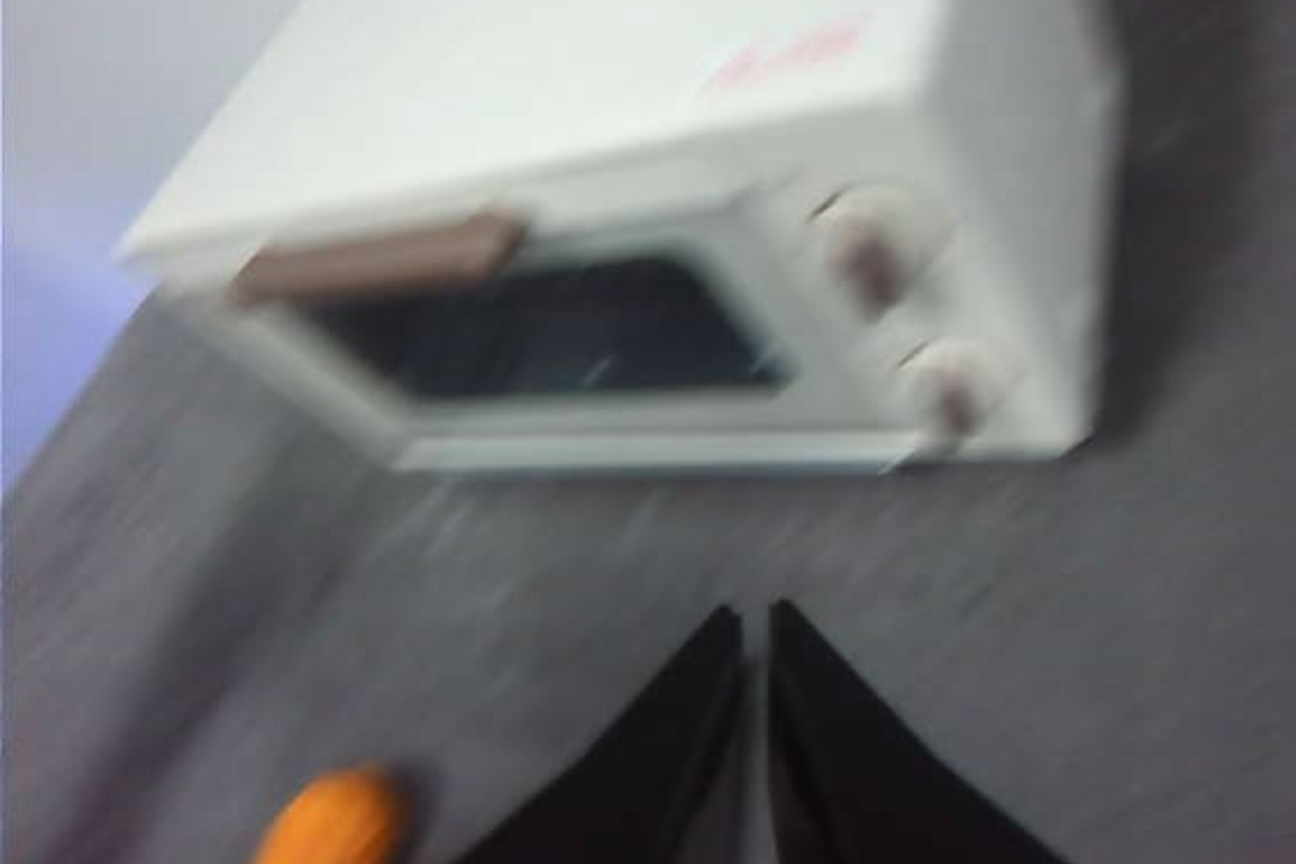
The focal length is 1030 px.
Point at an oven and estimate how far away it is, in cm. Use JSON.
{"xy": [666, 211], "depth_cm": 31.9}
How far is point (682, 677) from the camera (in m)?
0.100
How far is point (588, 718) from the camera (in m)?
0.434
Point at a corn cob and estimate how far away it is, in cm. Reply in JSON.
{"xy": [323, 844], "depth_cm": 41.7}
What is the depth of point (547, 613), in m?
0.478
